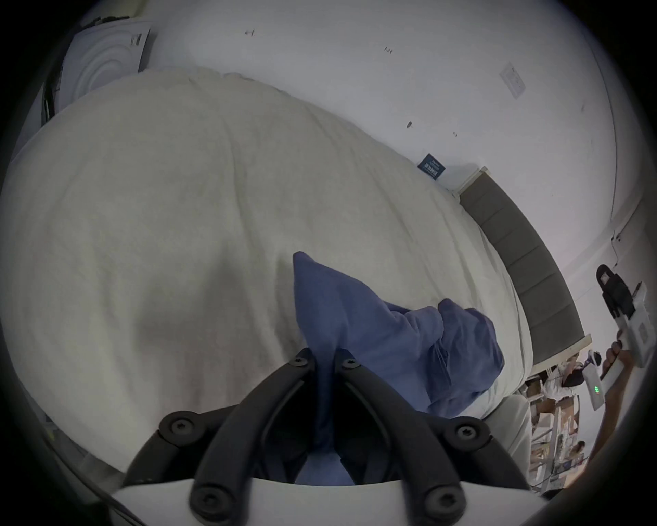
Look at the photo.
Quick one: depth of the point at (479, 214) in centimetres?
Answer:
90
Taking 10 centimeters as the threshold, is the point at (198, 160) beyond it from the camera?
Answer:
Yes
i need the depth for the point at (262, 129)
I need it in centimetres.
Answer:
31
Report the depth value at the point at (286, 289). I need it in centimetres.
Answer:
18
